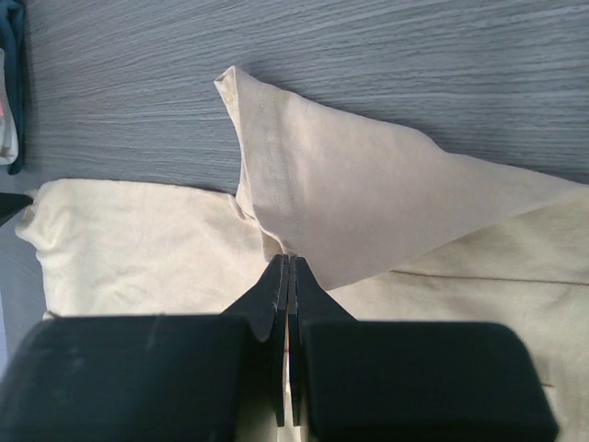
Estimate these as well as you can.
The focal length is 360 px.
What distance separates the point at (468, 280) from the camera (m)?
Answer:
0.178
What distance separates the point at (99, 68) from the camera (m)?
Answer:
0.353
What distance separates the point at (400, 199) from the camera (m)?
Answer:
0.188
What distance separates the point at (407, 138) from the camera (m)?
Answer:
0.183
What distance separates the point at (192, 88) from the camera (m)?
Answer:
0.281
